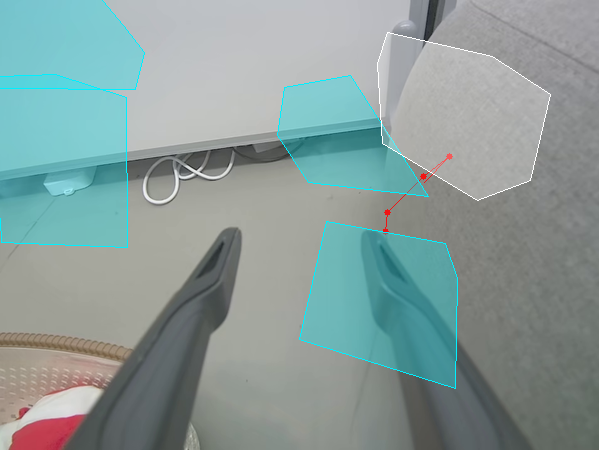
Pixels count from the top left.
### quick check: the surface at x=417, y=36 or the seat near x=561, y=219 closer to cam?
the seat near x=561, y=219

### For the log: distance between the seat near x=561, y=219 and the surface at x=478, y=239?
4.3 cm

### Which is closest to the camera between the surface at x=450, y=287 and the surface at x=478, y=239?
the surface at x=478, y=239

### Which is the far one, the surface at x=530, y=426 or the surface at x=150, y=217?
the surface at x=150, y=217

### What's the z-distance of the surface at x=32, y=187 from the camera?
71.1 cm

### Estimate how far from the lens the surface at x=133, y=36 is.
46.1 cm

